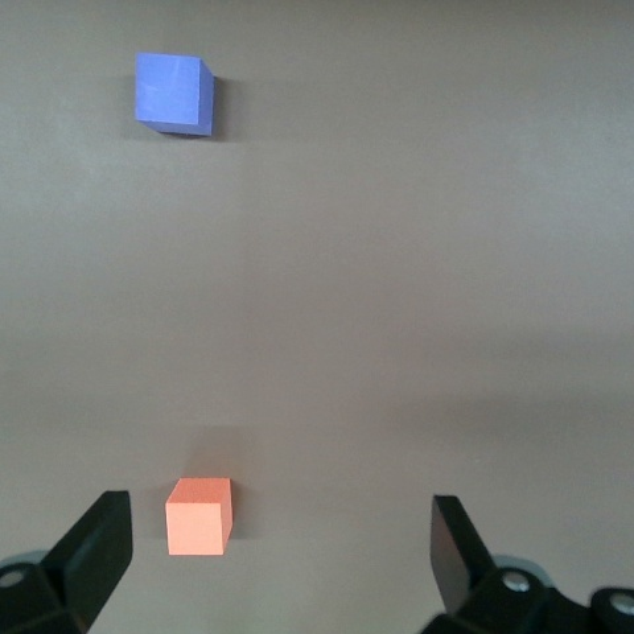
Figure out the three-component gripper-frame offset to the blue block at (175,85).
Left by 4.8 inches; up by 9.5 inches; forward by 13.4 inches
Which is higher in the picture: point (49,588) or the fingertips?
The fingertips
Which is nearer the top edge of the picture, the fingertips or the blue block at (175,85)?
The blue block at (175,85)
